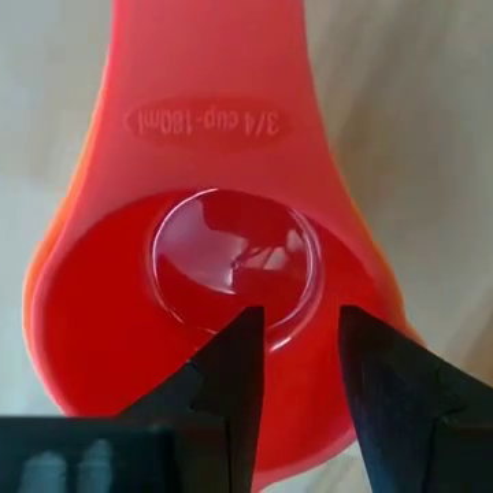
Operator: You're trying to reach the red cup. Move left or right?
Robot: Left.
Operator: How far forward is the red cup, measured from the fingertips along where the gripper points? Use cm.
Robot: Approximately 2.9 centimetres.
